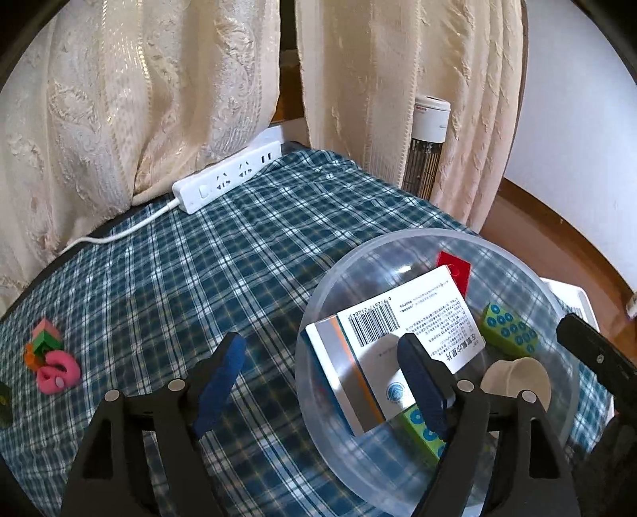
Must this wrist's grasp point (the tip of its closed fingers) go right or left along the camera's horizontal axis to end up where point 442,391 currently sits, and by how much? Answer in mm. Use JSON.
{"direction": "right", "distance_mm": 42}

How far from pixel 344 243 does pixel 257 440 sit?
187mm

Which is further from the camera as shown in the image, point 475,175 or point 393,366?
point 475,175

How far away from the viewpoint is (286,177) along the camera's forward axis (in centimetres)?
34.7

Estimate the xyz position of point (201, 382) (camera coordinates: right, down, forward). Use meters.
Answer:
(-0.041, 0.039, 0.072)

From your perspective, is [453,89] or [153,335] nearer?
[153,335]

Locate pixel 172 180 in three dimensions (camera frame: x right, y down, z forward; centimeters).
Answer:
(-20.7, -12.6, 28.4)

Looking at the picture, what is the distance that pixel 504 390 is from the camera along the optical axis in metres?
0.109

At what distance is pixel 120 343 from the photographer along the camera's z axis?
0.166m

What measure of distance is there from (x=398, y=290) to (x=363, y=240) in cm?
11.3

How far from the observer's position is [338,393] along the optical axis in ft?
0.350

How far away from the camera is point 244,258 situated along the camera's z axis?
233mm

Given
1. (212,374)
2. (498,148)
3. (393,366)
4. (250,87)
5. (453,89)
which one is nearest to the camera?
(212,374)

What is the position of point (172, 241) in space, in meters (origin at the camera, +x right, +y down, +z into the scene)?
(-0.181, -0.035, 0.261)

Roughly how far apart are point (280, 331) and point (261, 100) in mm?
296

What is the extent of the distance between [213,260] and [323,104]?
0.385 m

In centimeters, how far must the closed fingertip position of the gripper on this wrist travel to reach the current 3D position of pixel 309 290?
7.4

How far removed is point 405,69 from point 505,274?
369 mm

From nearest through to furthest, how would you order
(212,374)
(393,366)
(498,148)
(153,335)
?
(212,374) → (393,366) → (153,335) → (498,148)

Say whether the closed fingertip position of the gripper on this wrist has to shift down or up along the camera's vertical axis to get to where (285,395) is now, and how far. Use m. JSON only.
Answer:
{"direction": "down", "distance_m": 0.048}

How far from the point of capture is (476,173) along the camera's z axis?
90.6cm

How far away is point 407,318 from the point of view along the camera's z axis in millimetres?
127

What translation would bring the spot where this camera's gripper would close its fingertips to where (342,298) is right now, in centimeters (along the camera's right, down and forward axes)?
(1.7, -1.5, 4.2)

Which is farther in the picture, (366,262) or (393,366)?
(366,262)

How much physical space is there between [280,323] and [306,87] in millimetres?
410

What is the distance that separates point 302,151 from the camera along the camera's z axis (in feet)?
1.235

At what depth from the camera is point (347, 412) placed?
10.3 cm
